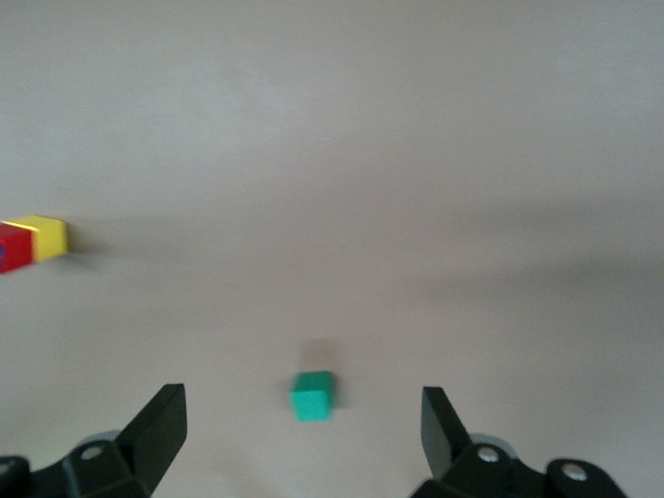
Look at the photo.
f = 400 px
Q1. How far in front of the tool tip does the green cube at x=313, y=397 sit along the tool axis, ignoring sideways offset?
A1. 373 mm

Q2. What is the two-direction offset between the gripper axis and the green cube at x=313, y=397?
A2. left: 15 mm / down: 189 mm

